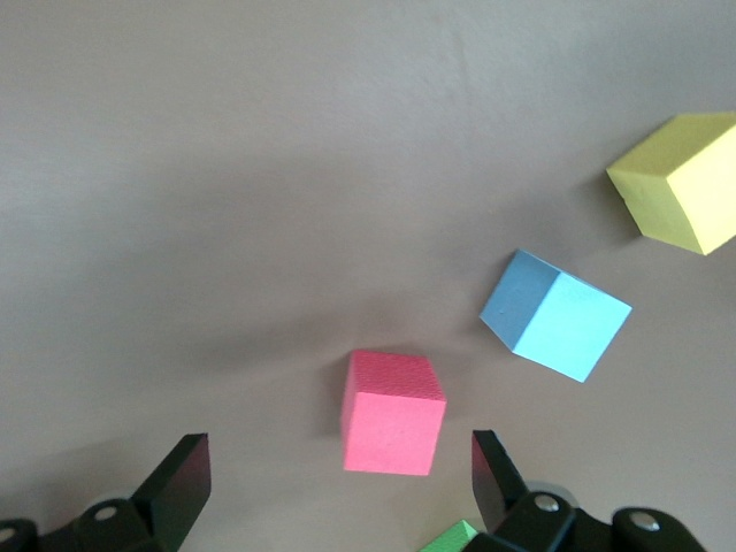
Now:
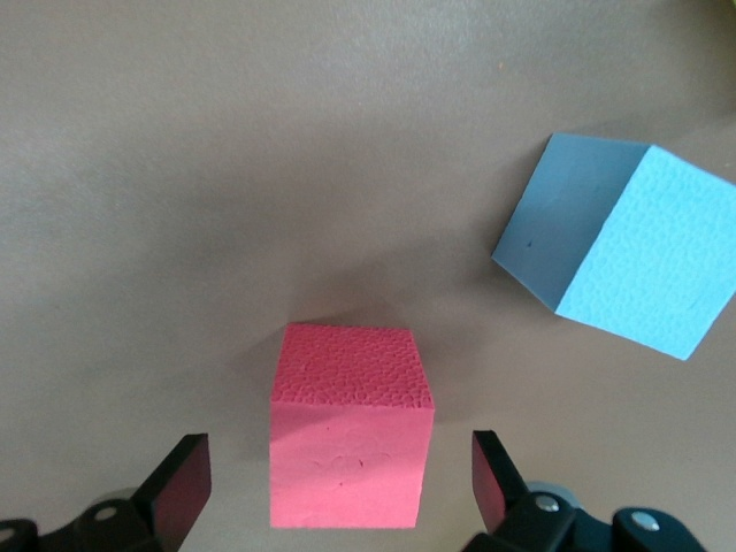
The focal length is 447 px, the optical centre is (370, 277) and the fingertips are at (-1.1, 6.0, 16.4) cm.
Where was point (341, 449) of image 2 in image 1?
[392, 423]
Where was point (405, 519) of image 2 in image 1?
[422, 469]
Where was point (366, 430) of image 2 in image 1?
[406, 412]
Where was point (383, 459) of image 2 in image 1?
[414, 430]
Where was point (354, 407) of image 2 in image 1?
[401, 398]
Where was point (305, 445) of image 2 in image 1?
[372, 419]
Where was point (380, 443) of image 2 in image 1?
[413, 420]
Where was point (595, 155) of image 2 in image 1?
[537, 269]
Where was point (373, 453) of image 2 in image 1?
[409, 426]
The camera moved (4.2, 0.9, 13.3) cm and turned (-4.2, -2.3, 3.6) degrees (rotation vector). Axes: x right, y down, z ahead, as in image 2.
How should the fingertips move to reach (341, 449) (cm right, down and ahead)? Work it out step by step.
Same point in image 1: (392, 423)
Lens distortion: small
With the camera's turn undone = (392, 423) rotated by (4.2, 2.3, -3.6) degrees = (417, 386)
Disparity in x = 417 - 341 = 76 px
Pixels from centre = 417 - 370 = 47 px
Depth = (focal length * move right - pixels from centre * move ahead) / disparity = (447 * 4.2 - 47 * 13.3) / 76 = (1877.4 - 625.1) / 76 = 1252.3 / 76 = 16.5 cm
Right of the camera = (x - centre x) * depth / focal length = (341 - 370) * 16.5 / 447 = -1.1 cm
Down from the camera = (y - centre y) * depth / focal length = (449 - 277) * 16.5 / 447 = 6.3 cm
Offset = (right, down, depth) - fingertips = (-1.1, 6.3, 16.5) - (-1.1, 6.0, 16.4) = (0.0, 0.3, 0.1) cm
Would the fingertips close on that exact spot? yes
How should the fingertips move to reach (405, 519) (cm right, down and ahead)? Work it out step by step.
Same point in image 1: (422, 469)
Lens distortion: small
With the camera's turn undone = (422, 469) rotated by (4.2, 2.3, -3.6) degrees = (449, 428)
Disparity in y = 428 - 519 = -91 px
Pixels from centre = 428 - 277 = 151 px
Depth = (focal length * move down - pixels from centre * move ahead) / disparity = (447 * 0.9 - 151 * 13.3) / (-91) = (402.3 - 2008.3) / (-91) = -1606 / (-91) = 17.6 cm
Right of the camera = (x - centre x) * depth / focal length = (405 - 370) * 17.6 / 447 = 1.4 cm
Down from the camera = (y - centre y) * depth / focal length = (519 - 277) * 17.6 / 447 = 9.5 cm
Offset = (right, down, depth) - fingertips = (1.4, 9.5, 17.6) - (-1.1, 6.0, 16.4) = (2.5, 3.5, 1.2) cm
Would the fingertips close on that exact spot? no
